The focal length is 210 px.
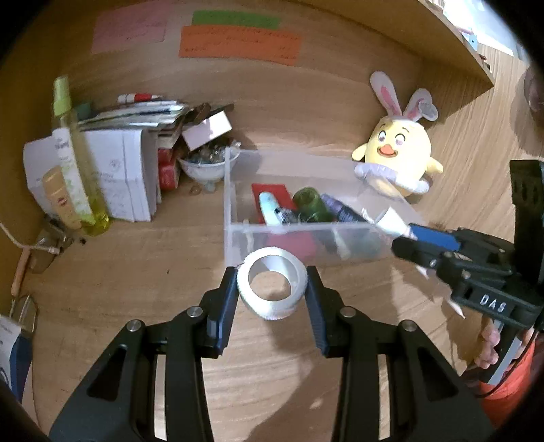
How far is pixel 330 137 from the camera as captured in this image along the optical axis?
429 mm

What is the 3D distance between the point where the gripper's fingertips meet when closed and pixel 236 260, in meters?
0.083

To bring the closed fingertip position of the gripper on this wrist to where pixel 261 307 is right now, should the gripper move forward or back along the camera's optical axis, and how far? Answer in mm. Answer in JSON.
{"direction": "back", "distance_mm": 30}

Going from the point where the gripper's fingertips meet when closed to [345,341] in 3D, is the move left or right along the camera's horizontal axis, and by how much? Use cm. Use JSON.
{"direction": "right", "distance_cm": 2.8}

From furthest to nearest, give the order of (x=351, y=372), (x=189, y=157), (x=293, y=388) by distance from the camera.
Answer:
(x=189, y=157)
(x=293, y=388)
(x=351, y=372)

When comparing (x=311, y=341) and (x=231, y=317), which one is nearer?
(x=231, y=317)

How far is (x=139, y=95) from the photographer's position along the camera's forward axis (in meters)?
0.256

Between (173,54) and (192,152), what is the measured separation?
0.188 metres

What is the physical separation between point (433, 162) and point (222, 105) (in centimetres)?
41.4

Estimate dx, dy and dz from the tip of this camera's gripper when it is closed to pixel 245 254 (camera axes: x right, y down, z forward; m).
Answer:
(-0.025, -0.001, 0.070)

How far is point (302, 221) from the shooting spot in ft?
0.821

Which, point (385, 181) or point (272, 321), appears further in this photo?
point (385, 181)

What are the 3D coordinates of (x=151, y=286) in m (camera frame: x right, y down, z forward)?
(-0.130, 0.073, 0.192)

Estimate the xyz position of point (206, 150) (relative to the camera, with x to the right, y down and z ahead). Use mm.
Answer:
(-99, -106, 295)

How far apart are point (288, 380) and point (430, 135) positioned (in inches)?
21.00

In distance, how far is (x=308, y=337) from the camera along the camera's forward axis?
0.594 ft

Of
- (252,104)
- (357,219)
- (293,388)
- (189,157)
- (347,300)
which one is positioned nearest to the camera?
(293,388)

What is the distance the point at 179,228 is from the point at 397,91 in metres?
0.542

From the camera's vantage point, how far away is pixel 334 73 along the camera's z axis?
1.070ft

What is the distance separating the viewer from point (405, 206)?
26.5 cm

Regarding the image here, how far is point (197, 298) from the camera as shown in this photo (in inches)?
7.70

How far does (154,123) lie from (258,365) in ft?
0.913

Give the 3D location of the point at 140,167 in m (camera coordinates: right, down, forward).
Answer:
(-0.152, -0.061, 0.204)

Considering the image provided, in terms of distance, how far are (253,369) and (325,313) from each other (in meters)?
0.125

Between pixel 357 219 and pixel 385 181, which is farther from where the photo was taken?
pixel 385 181

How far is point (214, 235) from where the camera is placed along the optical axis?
265mm

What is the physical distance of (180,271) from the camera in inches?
8.47
